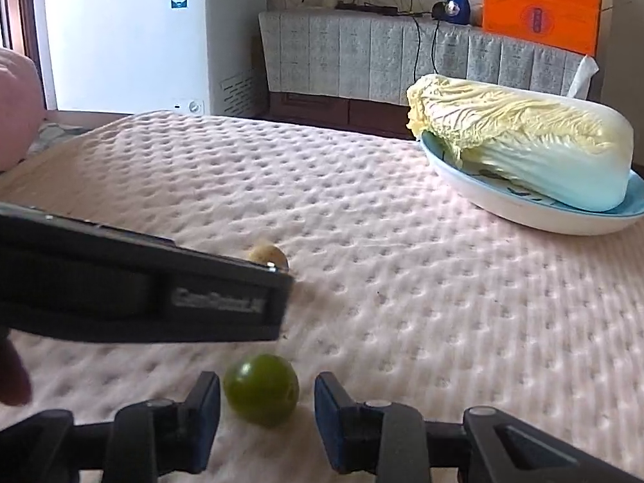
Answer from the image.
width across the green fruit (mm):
26
